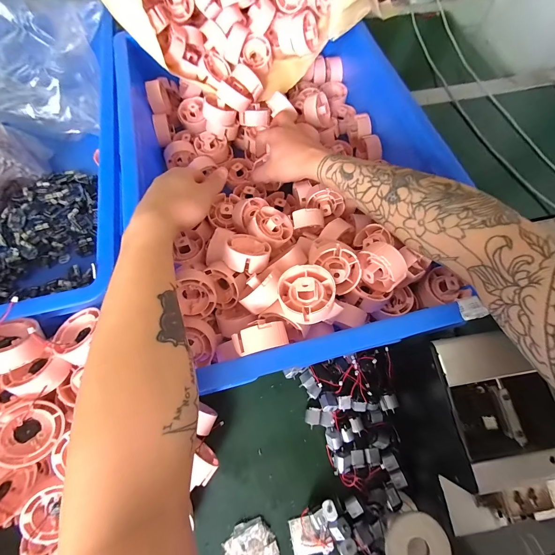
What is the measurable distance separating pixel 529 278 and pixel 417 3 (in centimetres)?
90.0

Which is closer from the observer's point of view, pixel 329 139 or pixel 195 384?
pixel 195 384

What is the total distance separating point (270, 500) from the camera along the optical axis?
0.346 meters

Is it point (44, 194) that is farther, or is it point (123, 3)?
point (44, 194)

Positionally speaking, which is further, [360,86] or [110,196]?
[360,86]

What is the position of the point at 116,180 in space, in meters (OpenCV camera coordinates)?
(-0.203, -0.122, 0.358)

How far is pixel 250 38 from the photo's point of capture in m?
0.480

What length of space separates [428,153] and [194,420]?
1.373 ft

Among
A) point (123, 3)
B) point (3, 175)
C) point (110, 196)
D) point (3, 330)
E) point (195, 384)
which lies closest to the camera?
point (195, 384)

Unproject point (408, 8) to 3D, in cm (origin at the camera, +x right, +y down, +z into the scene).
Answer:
(34.7, -71.2, 75.3)

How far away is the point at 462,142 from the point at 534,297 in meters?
0.524

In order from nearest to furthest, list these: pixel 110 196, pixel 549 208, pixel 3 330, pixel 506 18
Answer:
1. pixel 3 330
2. pixel 110 196
3. pixel 549 208
4. pixel 506 18

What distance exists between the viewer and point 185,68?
46.1 centimetres

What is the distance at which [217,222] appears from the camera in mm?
412

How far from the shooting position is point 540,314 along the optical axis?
0.206 metres

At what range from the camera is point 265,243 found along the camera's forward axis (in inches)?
13.70

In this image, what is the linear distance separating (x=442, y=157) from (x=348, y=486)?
16.83 inches

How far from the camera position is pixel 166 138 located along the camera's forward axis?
0.501 meters

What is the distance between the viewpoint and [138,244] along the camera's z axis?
245 millimetres

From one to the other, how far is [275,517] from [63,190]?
0.564 m

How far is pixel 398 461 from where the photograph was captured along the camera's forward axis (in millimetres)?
349

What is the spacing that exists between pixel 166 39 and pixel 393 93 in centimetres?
36.0

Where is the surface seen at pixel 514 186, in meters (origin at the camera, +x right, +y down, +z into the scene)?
(0.440, -0.168, 0.528)
